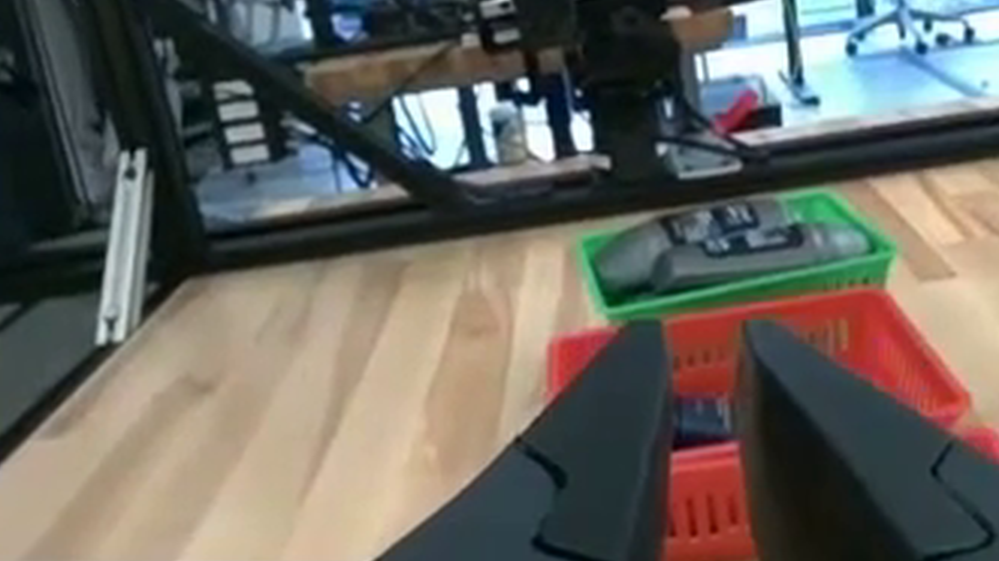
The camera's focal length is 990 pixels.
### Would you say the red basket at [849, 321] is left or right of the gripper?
right

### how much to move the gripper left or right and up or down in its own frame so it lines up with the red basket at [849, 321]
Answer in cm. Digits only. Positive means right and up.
[9.1, -14.9]

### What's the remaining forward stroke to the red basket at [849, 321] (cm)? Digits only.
30.5

